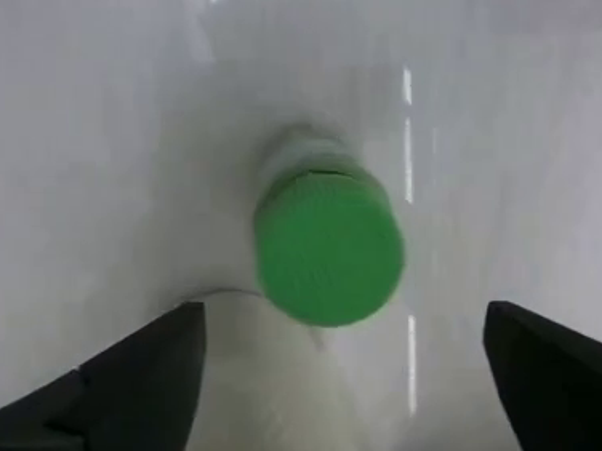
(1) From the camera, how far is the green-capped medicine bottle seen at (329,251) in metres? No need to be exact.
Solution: 0.15 meters
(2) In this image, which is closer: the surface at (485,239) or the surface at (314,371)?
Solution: the surface at (314,371)
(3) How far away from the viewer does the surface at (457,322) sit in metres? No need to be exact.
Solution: 0.26 meters
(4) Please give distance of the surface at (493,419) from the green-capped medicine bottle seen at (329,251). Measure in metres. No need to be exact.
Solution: 0.19 meters
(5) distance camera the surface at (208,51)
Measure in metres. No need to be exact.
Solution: 0.22 meters
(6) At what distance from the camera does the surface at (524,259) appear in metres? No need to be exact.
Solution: 0.25 meters
